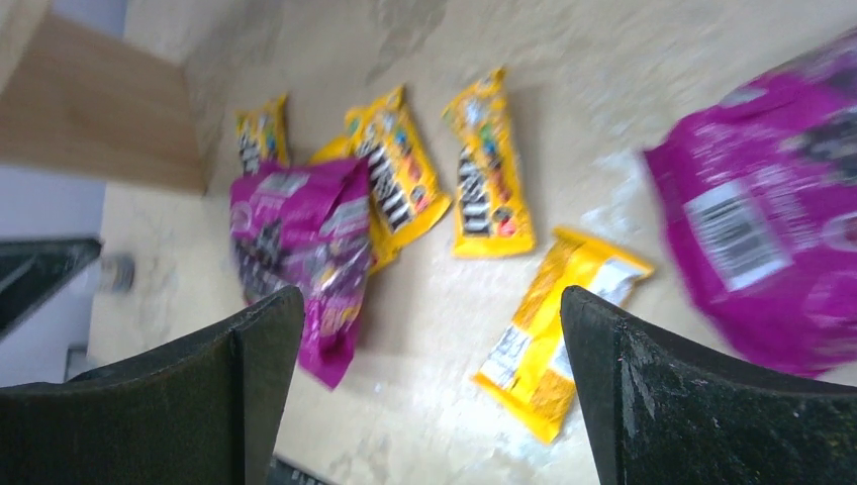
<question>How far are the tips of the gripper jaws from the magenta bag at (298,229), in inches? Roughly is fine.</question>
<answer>8</answer>
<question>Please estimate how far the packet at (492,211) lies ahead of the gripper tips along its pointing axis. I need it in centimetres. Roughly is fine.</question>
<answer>13</answer>
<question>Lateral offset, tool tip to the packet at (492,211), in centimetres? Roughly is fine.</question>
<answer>right 4</answer>
